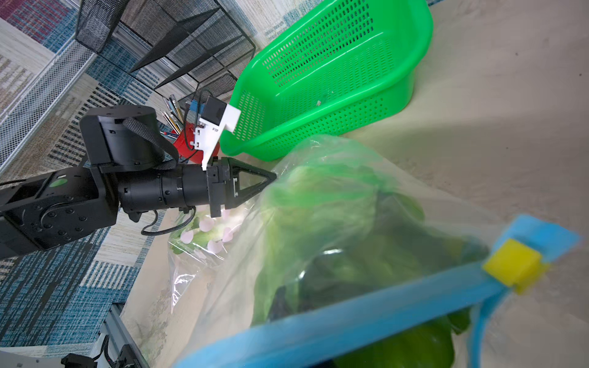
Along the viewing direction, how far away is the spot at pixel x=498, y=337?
17.5 cm
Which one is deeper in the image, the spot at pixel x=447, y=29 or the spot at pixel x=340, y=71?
the spot at pixel x=340, y=71
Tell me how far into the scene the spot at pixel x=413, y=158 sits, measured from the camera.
27.8 cm
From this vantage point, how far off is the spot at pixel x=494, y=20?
28.7 cm
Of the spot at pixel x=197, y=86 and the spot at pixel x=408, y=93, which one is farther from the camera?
the spot at pixel x=197, y=86
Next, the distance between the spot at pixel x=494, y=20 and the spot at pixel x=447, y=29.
5.5 cm
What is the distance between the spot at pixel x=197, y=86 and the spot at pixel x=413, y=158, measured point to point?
76.3 cm
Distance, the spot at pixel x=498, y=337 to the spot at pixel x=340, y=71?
43.3 cm
